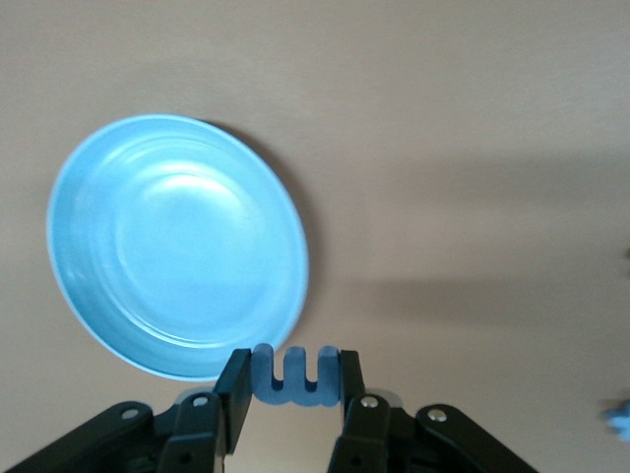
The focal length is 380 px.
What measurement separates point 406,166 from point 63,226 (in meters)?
0.256

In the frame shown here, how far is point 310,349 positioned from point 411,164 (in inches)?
6.31

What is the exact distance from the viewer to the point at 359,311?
288mm

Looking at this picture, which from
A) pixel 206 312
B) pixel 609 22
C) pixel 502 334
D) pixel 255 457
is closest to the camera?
pixel 609 22

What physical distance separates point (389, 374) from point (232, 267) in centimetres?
14.7

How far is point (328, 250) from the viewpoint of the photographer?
0.917ft

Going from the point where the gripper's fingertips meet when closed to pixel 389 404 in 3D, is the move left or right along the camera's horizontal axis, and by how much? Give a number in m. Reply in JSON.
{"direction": "right", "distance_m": 0.032}

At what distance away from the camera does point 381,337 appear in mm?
290

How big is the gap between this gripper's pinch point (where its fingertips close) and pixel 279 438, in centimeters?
19.9

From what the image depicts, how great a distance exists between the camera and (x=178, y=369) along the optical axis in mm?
300

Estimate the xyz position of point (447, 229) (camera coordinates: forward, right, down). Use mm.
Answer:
(262, 89, -8)

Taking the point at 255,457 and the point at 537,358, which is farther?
the point at 255,457

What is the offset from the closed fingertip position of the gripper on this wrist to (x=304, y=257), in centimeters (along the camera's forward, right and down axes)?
(9.1, 0.1, -5.1)

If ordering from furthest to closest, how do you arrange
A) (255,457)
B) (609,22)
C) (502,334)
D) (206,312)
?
(255,457), (206,312), (502,334), (609,22)

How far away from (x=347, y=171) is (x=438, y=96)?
2.96 inches

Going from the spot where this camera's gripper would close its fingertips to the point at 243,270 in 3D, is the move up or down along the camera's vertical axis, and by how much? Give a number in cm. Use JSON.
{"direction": "up", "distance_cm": 4.0}

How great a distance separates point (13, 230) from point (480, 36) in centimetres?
38.5

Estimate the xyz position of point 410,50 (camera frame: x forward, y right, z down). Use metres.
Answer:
(0.239, 0.058, -0.120)

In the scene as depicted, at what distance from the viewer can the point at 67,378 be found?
13.79 inches

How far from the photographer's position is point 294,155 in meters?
0.266

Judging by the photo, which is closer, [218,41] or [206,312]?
[218,41]

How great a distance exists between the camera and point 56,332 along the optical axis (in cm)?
33.8

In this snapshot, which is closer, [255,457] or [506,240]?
[506,240]

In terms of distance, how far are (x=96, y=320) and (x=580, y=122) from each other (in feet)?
1.219

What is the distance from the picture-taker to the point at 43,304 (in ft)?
1.093

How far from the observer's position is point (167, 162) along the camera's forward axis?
277 millimetres

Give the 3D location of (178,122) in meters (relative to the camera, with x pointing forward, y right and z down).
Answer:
(0.247, -0.091, -0.077)
